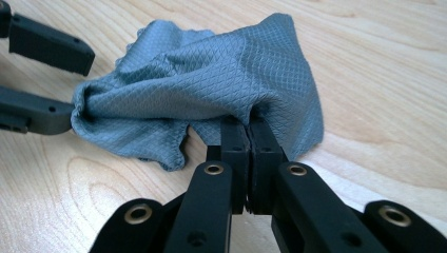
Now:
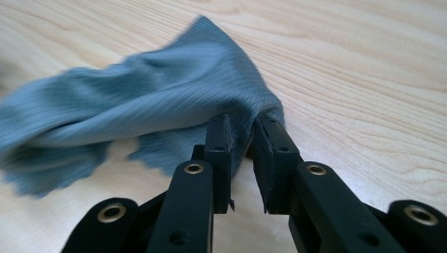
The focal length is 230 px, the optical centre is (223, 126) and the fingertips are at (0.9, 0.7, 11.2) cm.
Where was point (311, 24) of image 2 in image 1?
[441, 38]
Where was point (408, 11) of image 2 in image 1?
out of view
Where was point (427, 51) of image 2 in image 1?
out of view
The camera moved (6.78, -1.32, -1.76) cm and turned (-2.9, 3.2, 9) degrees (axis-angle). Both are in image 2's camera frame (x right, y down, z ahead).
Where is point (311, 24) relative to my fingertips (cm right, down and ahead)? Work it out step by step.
Same point in image 1: (441, 38)
Lens distortion: small
Without the rotation = (441, 38) rotated by (2.9, -3.2, -9) degrees = (406, -3)
Parallax in x = 406 - 311 = 95 px
Pixels from centre = 406 - 223 = 183 px
Depth = (focal length · move right - pixels from centre · move ahead) / parallax = (230 · 6.78 - 183 · (-1.76)) / 95 = (1559.4 - (-322.08)) / 95 = 1881.48 / 95 = 19.8 cm
Right of the camera = (x - centre x) · depth / focal length = (311 - 223) · 19.8 / 230 = 7.6 cm
Down from the camera = (y - centre y) · depth / focal length = (24 - 126) · 19.8 / 230 = -8.8 cm
Offset = (right, down, depth) - fingertips = (7.6, -8.8, 19.8) - (0.9, 0.7, 11.2) = (6.7, -9.5, 8.6) cm
Between the fingers? no
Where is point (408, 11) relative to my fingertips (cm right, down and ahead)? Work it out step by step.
Same point in image 1: out of view, so can't triangulate
Estimated depth ≈ 20.1 cm
Right of the camera ≈ 16.4 cm
Down from the camera ≈ -10.2 cm
Offset = (right, down, depth) - fingertips = (16.4, -10.2, 20.1) - (0.9, 0.7, 11.2) = (15.5, -10.9, 8.9) cm
Between the fingers? no
